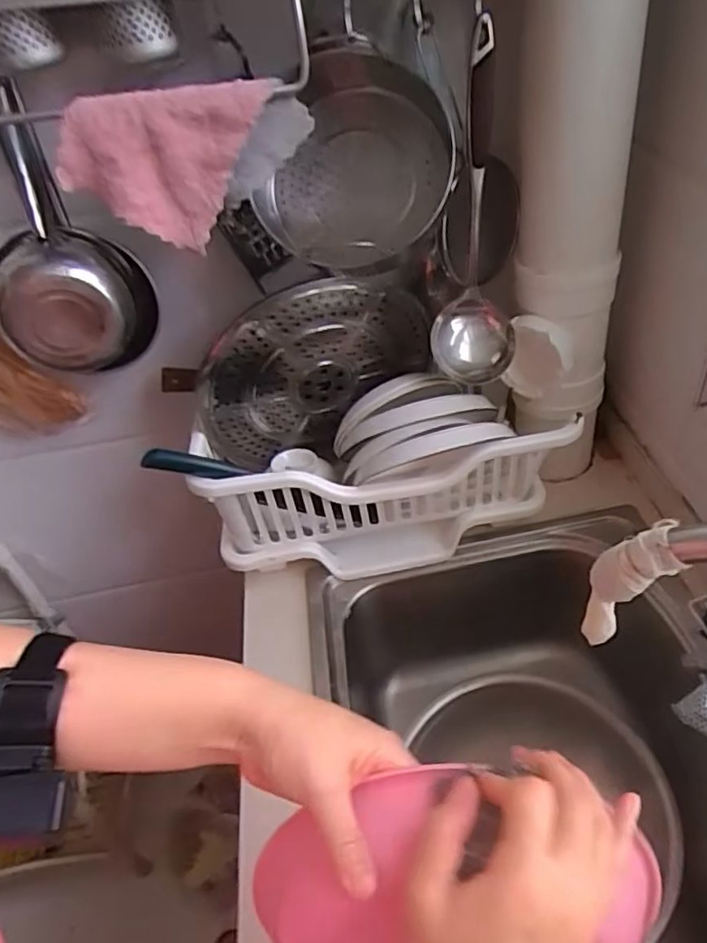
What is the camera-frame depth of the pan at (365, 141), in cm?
59.2
